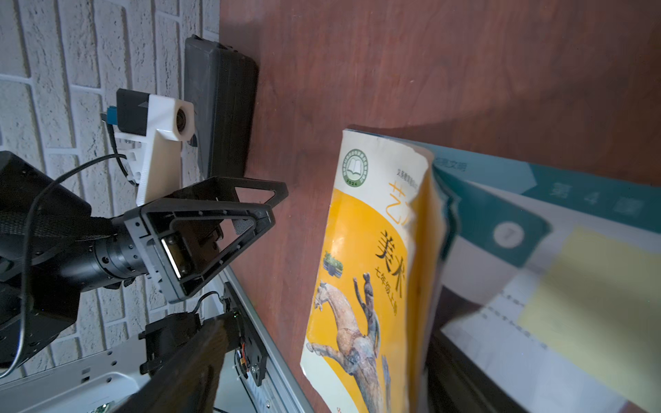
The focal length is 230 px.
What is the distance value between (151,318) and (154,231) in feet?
2.19

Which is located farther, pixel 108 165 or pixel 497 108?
pixel 108 165

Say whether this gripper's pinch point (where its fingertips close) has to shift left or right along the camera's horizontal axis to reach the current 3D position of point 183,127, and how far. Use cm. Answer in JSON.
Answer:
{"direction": "left", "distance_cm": 12.0}

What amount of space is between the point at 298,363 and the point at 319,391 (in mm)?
56

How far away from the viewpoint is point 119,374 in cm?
32.9

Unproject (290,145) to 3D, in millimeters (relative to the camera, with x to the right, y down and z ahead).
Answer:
(-38, -66, 279)

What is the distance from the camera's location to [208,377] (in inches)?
3.30

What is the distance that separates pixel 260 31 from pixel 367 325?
1.218ft

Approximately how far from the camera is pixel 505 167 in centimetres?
11.8

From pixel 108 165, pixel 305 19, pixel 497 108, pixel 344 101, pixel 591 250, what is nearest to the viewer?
pixel 591 250

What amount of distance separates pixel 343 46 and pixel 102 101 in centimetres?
54.4

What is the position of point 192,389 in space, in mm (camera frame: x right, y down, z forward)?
(-42, 56, 75)

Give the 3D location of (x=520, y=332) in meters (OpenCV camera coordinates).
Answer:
(0.102, 0.062, 0.119)

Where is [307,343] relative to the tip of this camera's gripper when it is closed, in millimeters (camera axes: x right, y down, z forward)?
(-17, 98, 169)

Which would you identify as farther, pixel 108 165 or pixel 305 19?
pixel 108 165

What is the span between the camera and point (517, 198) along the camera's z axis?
0.378 ft

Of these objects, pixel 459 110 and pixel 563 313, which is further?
pixel 459 110

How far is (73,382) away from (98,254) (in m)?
0.25

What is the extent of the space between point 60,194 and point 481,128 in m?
0.31

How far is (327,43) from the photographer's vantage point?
0.22m

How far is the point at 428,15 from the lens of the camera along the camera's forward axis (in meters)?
0.14

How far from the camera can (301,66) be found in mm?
253

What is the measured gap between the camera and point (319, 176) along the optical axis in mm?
236

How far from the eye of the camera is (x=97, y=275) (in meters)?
0.21

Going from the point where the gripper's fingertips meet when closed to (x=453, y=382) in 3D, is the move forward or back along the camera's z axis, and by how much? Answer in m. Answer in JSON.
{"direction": "back", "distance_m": 0.028}

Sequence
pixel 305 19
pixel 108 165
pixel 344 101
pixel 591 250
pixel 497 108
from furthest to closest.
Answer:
pixel 108 165, pixel 305 19, pixel 344 101, pixel 497 108, pixel 591 250

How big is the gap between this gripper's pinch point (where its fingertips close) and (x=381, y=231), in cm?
9.0
